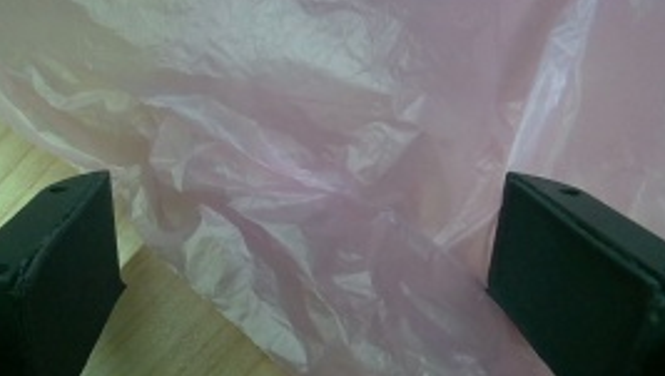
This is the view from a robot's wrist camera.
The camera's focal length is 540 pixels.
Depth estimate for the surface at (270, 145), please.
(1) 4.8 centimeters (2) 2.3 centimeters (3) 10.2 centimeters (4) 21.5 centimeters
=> 3
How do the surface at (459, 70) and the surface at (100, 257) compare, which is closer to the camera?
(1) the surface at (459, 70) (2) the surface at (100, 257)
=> 2
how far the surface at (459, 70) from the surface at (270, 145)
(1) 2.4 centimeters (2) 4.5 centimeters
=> 2
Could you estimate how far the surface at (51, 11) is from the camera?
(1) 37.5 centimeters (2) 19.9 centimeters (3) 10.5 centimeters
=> 3
